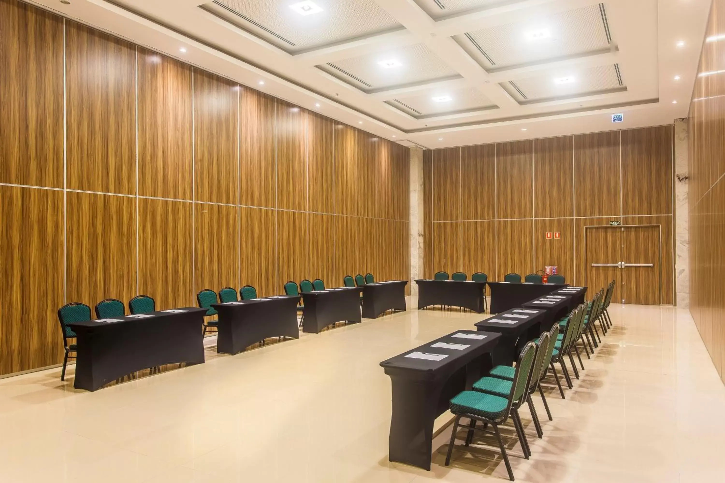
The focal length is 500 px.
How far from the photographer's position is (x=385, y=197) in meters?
14.9

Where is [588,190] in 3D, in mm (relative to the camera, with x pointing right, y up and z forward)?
(6344, 1441, 13906)

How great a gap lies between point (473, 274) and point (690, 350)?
635 centimetres

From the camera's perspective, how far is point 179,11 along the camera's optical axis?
7008 mm

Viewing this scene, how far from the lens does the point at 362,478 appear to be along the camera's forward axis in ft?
11.1

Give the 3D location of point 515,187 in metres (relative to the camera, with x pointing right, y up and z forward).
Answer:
(4.63, 1.65, 14.99)

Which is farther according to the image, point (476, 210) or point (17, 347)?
point (476, 210)

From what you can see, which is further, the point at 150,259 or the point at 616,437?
the point at 150,259

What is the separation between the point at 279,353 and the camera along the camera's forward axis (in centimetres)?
739

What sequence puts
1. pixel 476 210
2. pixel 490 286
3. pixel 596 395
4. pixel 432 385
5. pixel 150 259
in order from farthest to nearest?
pixel 476 210, pixel 490 286, pixel 150 259, pixel 596 395, pixel 432 385

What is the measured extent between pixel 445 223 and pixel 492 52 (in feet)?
25.7

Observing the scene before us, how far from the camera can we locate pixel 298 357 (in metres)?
7.11

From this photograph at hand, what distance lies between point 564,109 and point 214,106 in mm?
8295

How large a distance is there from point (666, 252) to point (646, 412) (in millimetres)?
9903

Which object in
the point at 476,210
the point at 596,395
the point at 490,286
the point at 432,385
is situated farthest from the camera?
the point at 476,210

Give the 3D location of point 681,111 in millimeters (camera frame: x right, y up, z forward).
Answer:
(7527, 3073, 11680)

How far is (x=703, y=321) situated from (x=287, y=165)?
8320mm

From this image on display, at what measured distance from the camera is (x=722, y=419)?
4566mm

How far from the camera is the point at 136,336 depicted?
5945 millimetres

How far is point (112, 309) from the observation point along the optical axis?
21.3ft

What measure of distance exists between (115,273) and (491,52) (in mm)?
7331

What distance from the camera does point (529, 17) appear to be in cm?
741
